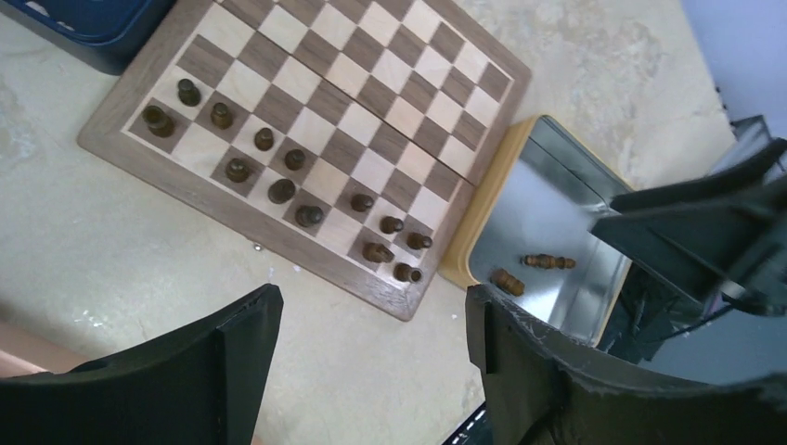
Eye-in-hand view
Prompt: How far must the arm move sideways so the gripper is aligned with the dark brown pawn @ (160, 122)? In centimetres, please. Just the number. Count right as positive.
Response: -15.0

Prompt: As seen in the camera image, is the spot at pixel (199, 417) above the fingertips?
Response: no

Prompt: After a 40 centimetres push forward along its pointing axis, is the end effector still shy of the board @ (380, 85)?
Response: no

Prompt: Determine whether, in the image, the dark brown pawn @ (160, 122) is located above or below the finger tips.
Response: above

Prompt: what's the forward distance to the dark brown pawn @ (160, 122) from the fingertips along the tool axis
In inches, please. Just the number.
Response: 5.7

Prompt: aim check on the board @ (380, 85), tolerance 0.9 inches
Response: no

